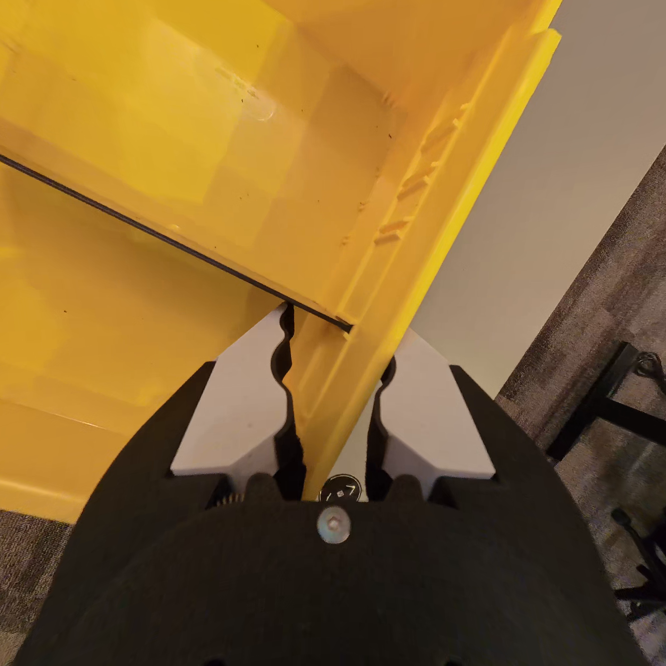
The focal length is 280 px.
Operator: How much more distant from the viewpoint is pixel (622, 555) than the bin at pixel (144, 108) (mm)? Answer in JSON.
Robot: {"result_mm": 1333}
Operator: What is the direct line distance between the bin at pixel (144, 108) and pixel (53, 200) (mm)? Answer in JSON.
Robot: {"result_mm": 69}
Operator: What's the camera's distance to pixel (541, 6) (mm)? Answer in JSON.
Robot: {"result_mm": 91}
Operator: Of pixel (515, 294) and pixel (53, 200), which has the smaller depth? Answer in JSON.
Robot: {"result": "pixel (53, 200)"}
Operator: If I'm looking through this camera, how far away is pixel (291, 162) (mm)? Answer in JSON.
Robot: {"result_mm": 168}
